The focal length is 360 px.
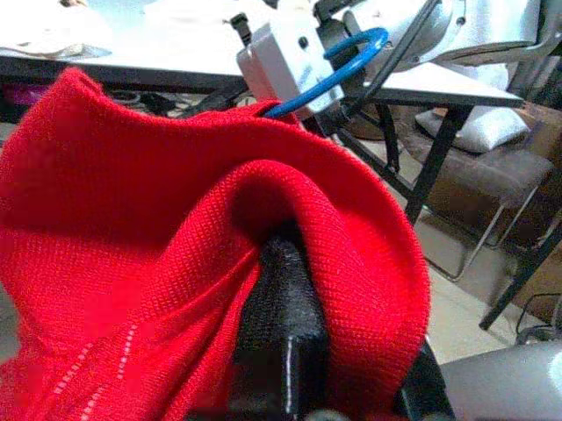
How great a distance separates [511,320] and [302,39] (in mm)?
1267

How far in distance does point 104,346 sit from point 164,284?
18 mm

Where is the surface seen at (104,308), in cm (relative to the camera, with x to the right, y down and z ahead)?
(-4.4, 2.3, 8.6)

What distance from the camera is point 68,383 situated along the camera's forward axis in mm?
72

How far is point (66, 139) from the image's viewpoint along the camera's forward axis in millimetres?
68

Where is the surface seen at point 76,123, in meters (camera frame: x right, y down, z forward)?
(-0.039, -0.018, 0.066)

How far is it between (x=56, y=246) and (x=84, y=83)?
4.2 cm

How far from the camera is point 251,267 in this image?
85mm

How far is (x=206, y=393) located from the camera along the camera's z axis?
0.07 metres

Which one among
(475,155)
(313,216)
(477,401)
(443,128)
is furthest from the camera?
(475,155)

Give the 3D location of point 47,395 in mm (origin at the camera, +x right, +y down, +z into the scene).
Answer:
(-49, 37, 73)

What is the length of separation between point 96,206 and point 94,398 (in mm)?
41

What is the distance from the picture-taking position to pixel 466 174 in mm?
1064

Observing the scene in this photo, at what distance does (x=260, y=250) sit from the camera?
0.08 meters

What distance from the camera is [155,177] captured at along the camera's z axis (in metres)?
0.08

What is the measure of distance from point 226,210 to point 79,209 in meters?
0.04

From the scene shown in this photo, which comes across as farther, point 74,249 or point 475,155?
point 475,155

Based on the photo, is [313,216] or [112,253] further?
[112,253]

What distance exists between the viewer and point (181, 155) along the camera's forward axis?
71 mm

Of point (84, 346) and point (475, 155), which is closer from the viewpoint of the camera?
point (84, 346)

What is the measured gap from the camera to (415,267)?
0.206 feet

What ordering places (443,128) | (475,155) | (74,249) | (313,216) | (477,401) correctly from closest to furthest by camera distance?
(313,216)
(74,249)
(477,401)
(443,128)
(475,155)

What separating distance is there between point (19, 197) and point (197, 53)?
42.2 cm
